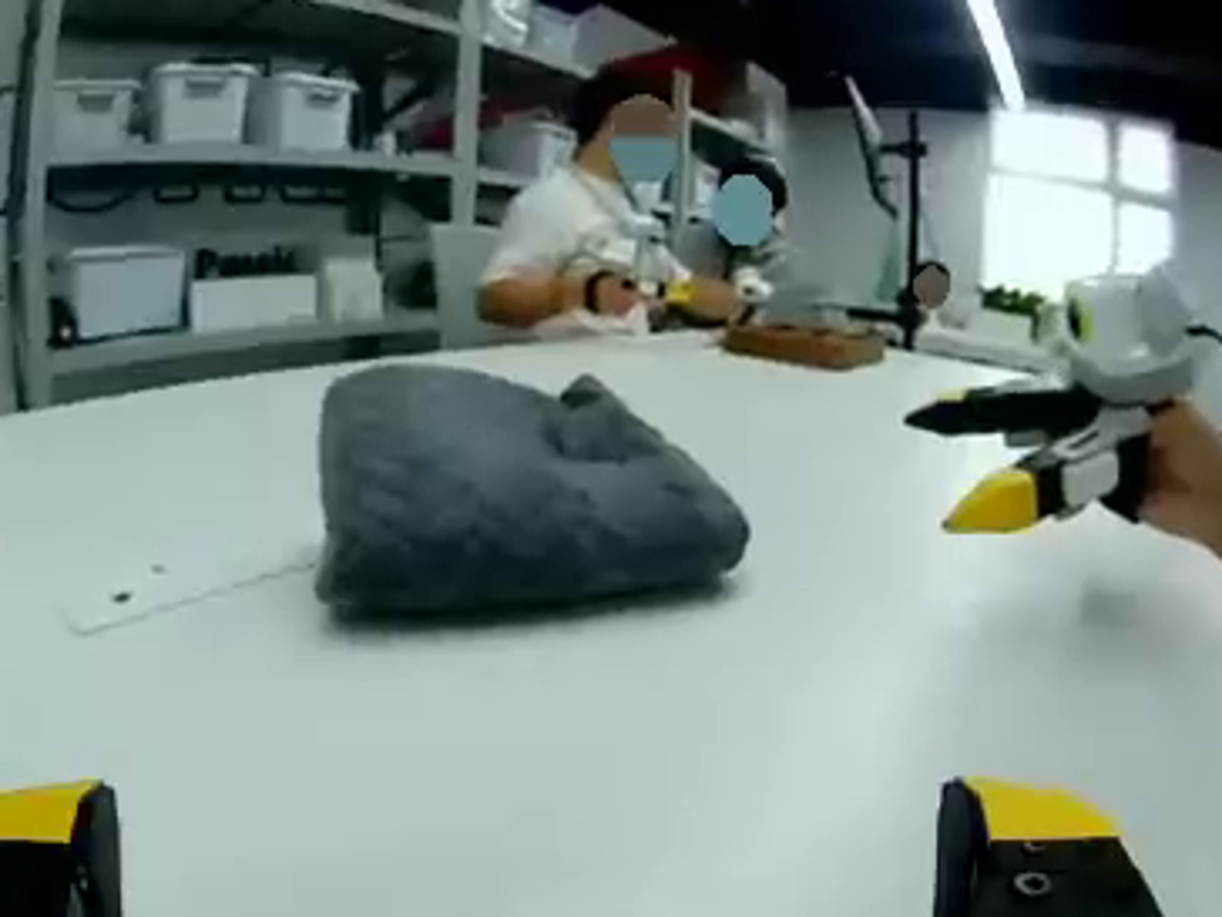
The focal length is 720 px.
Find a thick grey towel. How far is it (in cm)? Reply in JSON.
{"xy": [475, 488], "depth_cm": 30.2}
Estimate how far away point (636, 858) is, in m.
0.176
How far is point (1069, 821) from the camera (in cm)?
7.4
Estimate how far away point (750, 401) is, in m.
0.846
